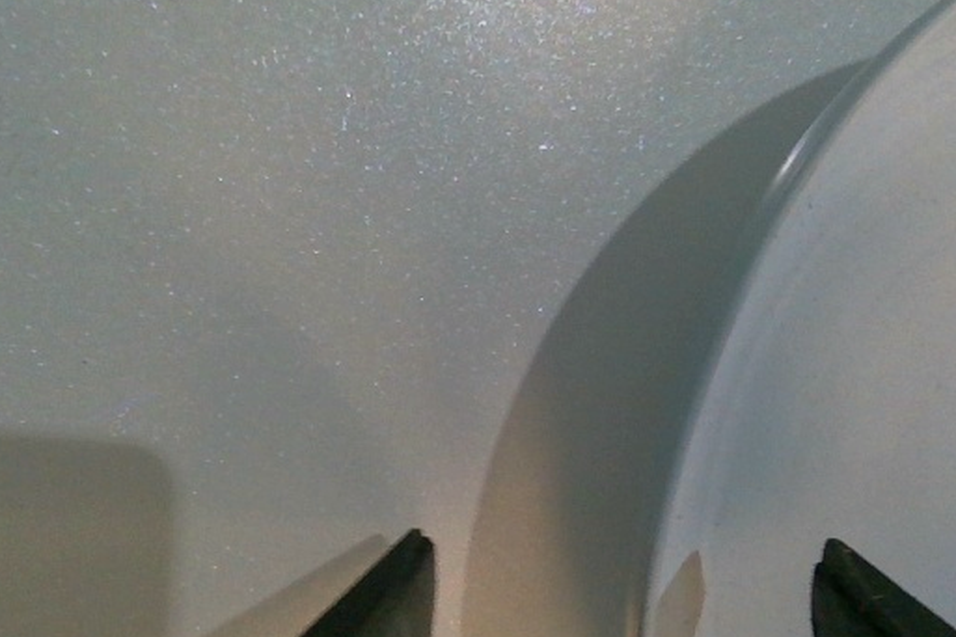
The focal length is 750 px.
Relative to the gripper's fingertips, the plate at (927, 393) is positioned 6 cm right, 0 cm up and 4 cm forward.
